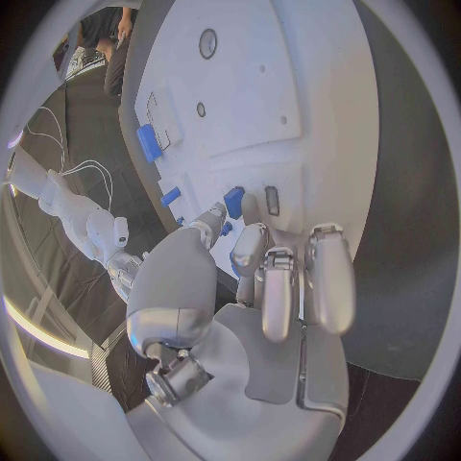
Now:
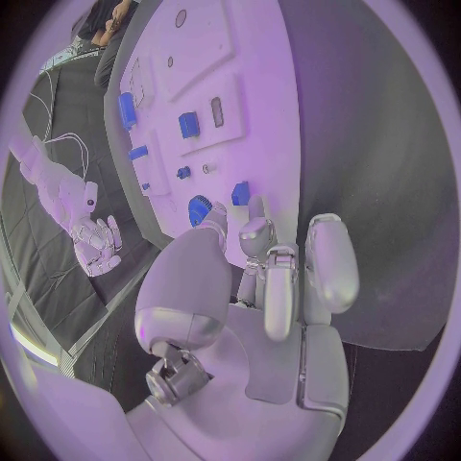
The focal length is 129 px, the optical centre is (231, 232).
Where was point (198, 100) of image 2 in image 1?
[245, 173]
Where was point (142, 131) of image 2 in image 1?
[170, 166]
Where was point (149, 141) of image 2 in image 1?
[181, 184]
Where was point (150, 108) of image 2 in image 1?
[177, 148]
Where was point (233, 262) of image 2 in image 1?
hidden
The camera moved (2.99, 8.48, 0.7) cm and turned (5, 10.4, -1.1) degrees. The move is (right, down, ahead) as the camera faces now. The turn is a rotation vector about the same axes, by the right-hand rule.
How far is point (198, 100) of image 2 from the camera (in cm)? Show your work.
Match in image 1: (245, 173)
Lens distortion: too large to triangulate
Depth by eye ≈ 11.4 cm
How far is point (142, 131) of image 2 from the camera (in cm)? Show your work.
Match in image 1: (170, 166)
Lens distortion: too large to triangulate
Depth by eye ≈ 20.5 cm
